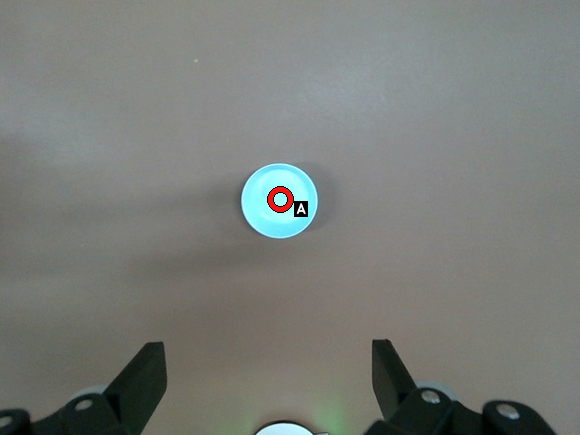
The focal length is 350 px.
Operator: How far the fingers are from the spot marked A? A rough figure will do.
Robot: 43 cm
